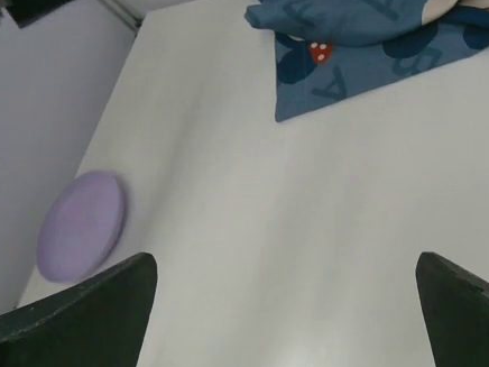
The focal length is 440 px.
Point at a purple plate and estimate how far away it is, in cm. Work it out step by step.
Position in the image: (80, 231)
Edges: (55, 280), (109, 173)
Span in the image = √((109 - 55)² + (280 - 173)²) = 120 px
Actual span ≈ 19.8 cm
Distance from the camera = focal length · actual span / span in the image = 440 · 19.8 / 120 = 72.6 cm
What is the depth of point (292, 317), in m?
0.491
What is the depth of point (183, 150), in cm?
69.7
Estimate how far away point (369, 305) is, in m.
0.454
